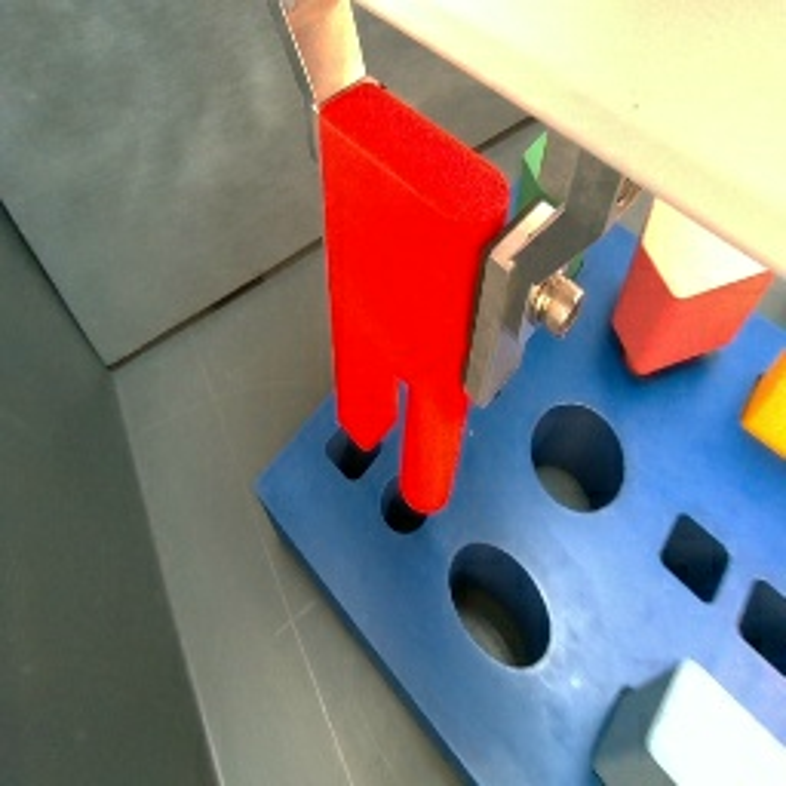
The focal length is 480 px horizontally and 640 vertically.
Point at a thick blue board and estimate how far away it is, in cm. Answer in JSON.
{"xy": [618, 615], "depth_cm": 19.3}
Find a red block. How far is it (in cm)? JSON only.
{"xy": [409, 210], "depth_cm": 11.6}
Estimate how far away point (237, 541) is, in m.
0.27
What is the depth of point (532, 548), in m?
0.21
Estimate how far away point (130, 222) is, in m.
0.31
